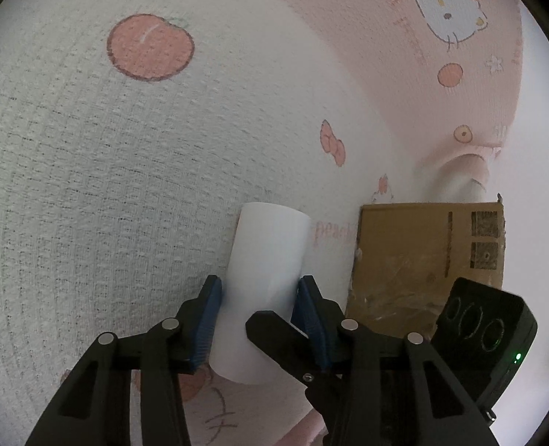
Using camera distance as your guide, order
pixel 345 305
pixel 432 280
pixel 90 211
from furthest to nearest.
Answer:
pixel 345 305
pixel 432 280
pixel 90 211

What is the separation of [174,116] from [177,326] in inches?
3.76

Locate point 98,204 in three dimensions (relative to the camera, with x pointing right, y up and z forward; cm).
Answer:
(-7.2, 0.8, 7.2)

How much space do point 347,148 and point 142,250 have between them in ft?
0.74

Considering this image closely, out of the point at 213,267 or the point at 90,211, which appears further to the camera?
the point at 213,267

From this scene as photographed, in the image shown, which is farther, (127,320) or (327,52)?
(327,52)

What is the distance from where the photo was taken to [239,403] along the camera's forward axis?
0.13 metres

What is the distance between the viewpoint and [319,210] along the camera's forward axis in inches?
7.58

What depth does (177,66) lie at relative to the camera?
0.09 meters

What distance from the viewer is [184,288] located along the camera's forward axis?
0.10m

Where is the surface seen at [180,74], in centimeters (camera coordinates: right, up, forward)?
(-4.9, 8.0, 9.4)

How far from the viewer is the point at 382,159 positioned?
0.34 m

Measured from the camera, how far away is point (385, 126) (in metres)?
0.36

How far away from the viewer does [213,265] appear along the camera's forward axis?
116 mm

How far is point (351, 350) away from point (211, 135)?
0.12 meters

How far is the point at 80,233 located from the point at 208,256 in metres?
0.07

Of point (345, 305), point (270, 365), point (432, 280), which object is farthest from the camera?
point (345, 305)

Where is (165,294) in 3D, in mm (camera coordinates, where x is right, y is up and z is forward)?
(-52, -34, 96)

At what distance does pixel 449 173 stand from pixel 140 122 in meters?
0.60

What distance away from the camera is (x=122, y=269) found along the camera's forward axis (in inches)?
3.17

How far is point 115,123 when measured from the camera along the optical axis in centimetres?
7.4

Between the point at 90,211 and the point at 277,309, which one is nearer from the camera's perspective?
the point at 90,211

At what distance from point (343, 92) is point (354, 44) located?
86 millimetres
